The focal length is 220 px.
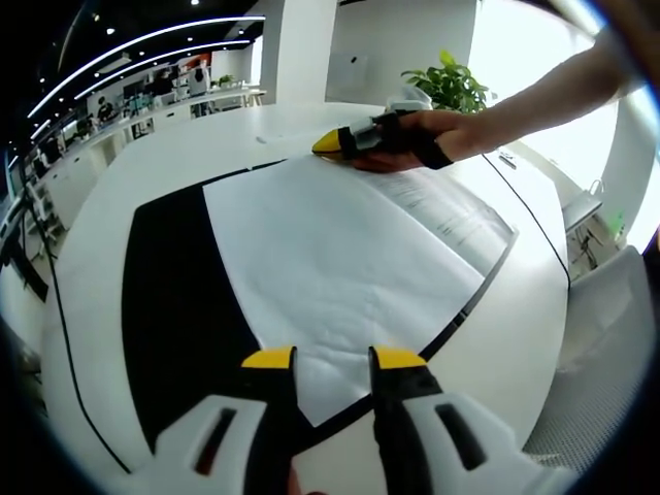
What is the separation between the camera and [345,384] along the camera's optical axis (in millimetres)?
108

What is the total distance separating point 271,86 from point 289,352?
297.2cm

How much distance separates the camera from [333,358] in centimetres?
12.0

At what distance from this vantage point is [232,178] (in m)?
0.264

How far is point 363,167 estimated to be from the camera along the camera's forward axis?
0.293 m

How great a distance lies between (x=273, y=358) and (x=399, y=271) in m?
0.119

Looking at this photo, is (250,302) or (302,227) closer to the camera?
(250,302)

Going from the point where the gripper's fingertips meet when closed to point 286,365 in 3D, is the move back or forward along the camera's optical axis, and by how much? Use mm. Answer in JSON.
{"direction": "back", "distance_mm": 29}

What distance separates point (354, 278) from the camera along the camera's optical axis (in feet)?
0.536

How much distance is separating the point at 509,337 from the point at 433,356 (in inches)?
3.46

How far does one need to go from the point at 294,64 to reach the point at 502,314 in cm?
296.4

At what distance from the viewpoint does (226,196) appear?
0.764 feet

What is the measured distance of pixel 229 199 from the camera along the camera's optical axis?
0.750 feet

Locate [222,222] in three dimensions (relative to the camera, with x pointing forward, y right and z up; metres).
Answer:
(0.200, -0.112, 0.026)

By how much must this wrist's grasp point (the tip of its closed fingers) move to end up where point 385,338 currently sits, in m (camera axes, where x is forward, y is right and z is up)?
(0.015, 0.031, -0.001)

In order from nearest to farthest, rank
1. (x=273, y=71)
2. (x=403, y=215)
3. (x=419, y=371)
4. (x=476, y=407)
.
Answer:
(x=476, y=407) < (x=419, y=371) < (x=403, y=215) < (x=273, y=71)

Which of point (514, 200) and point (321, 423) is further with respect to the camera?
point (514, 200)

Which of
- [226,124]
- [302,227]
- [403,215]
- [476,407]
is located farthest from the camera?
[226,124]

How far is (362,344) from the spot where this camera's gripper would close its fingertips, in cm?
1.9

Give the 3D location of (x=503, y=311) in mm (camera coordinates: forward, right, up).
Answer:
(152, 162, -61)

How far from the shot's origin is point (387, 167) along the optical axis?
0.937ft

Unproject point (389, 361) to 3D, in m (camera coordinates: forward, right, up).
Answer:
(0.085, 0.025, -0.051)

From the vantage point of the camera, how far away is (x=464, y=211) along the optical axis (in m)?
0.247

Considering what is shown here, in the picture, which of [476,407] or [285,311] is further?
[285,311]

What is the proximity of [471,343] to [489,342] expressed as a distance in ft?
0.067

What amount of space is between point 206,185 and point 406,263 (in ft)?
0.874

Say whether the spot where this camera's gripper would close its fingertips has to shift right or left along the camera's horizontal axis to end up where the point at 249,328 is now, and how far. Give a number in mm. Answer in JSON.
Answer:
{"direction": "left", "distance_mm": 59}
